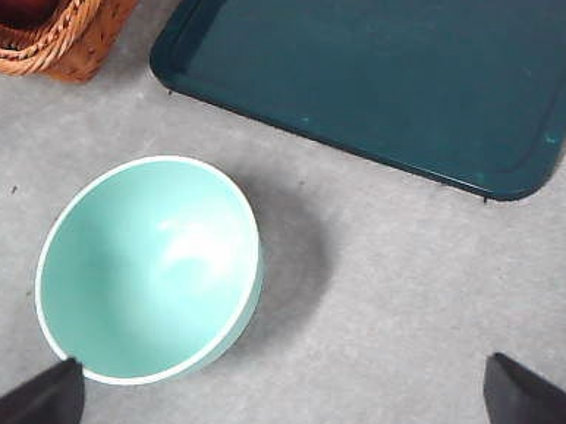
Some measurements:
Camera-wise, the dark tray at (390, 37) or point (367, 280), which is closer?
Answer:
point (367, 280)
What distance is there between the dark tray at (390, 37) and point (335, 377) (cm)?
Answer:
20.9
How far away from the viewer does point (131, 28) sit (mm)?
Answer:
473
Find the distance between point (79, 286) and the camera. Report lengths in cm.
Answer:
37.2
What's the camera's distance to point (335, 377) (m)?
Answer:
0.337
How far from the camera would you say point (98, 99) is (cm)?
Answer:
45.5
